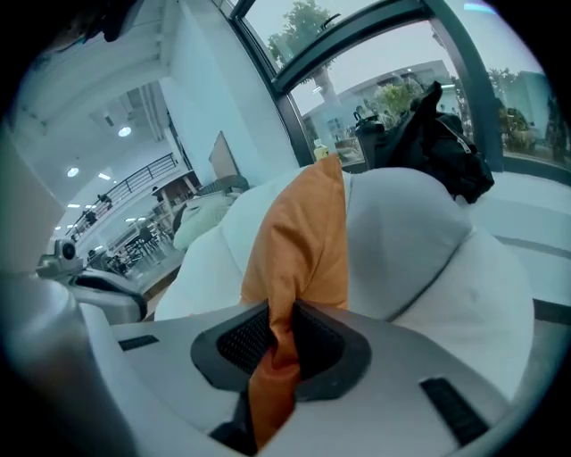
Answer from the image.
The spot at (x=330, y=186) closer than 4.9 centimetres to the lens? no
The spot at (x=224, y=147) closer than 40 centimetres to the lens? no
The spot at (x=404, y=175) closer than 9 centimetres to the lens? no
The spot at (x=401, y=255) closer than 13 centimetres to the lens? no
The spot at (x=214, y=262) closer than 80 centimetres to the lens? yes
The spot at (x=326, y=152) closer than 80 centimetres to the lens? yes
